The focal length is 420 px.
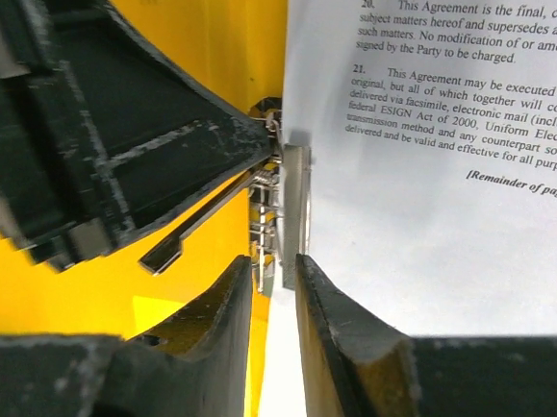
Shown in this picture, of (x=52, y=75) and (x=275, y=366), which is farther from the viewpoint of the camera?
(x=275, y=366)

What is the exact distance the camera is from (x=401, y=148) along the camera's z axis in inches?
5.96

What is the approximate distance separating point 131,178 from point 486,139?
0.381 feet

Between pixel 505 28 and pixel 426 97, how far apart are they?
29mm

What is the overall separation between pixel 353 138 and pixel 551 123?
0.06 meters

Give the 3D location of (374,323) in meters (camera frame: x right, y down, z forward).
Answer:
(0.020, 0.023, 0.084)

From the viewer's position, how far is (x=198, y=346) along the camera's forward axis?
6.9 centimetres

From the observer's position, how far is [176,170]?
5.62 inches

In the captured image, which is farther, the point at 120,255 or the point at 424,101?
the point at 120,255

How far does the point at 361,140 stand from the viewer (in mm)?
158

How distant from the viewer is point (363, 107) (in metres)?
0.15

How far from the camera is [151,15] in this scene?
0.588 feet

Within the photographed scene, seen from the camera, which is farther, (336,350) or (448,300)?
(448,300)

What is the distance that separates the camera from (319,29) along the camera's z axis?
151mm

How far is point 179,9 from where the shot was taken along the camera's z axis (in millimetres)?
173

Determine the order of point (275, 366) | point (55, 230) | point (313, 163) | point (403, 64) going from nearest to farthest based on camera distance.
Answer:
point (55, 230), point (403, 64), point (313, 163), point (275, 366)

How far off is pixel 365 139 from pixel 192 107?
0.211 feet

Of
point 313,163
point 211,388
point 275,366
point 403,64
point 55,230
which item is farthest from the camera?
point 275,366

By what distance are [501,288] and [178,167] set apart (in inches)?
4.90

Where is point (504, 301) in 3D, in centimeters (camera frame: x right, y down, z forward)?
(8.3, 3.4, 15.2)

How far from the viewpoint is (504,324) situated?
0.507ft

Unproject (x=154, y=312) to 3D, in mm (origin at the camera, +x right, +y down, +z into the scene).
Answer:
(-76, 64, 252)

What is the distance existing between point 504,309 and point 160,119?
0.14 meters
